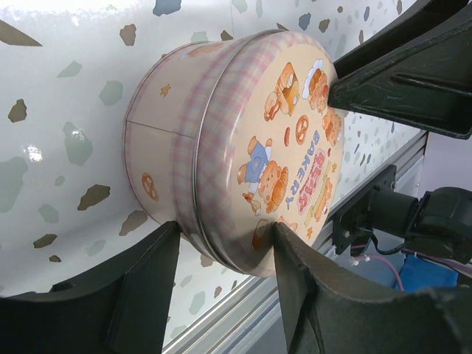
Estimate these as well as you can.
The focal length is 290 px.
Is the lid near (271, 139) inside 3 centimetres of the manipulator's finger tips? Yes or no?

no

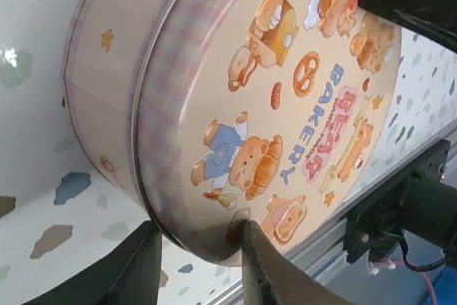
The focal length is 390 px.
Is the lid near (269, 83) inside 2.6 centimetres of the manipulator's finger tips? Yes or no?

no

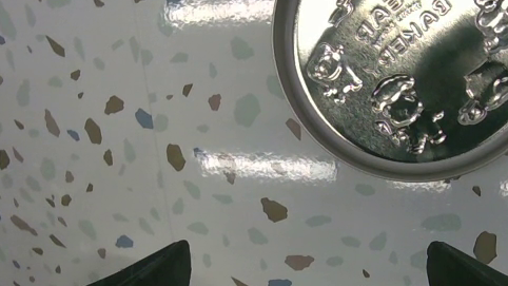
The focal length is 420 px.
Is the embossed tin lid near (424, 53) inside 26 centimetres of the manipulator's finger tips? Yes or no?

yes

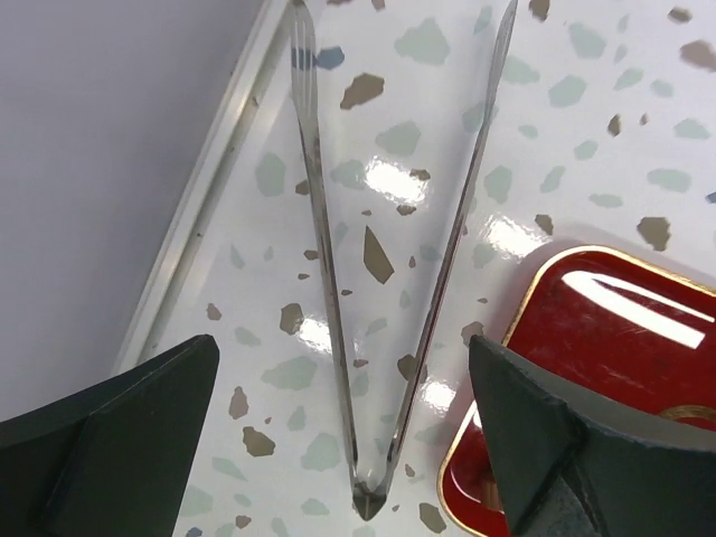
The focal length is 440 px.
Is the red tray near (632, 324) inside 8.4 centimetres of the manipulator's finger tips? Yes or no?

no

